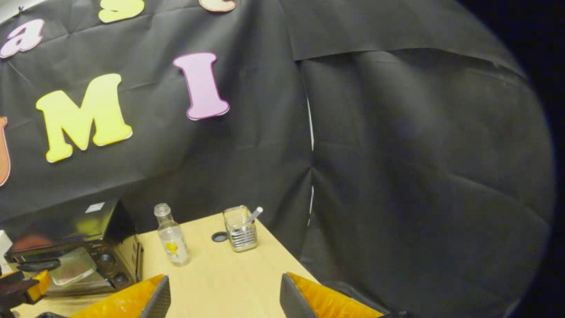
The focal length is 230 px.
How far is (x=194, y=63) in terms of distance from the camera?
0.72 metres

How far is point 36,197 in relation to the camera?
39.4 centimetres

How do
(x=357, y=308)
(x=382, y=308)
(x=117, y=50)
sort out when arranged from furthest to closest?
(x=382, y=308) > (x=117, y=50) > (x=357, y=308)

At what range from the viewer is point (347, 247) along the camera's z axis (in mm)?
948

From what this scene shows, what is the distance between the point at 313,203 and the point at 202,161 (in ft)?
2.05

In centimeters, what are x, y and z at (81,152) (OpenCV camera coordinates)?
(-67.7, -6.0, 53.2)

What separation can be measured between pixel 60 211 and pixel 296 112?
1.08 m

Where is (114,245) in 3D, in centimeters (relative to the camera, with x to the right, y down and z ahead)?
(-33.0, 19.2, 31.4)

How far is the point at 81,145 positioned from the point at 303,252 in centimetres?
125.3

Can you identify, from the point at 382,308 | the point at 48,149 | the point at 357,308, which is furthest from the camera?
the point at 382,308

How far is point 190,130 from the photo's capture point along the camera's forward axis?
2.456 ft

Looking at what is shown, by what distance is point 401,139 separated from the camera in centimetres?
65.2

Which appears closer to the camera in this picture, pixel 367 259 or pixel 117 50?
pixel 117 50

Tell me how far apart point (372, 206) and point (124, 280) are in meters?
0.85

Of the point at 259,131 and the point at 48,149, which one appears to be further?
the point at 259,131

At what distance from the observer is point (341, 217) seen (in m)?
0.97

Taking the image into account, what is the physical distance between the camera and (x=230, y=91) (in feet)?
2.70

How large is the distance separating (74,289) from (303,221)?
1.06 m

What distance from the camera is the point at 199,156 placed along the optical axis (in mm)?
780

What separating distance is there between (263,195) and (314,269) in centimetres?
65.6

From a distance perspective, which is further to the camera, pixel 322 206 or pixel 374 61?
pixel 322 206

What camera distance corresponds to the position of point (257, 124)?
35.55 inches

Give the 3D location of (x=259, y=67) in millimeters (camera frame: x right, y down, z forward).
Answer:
(-69, -450, 878)
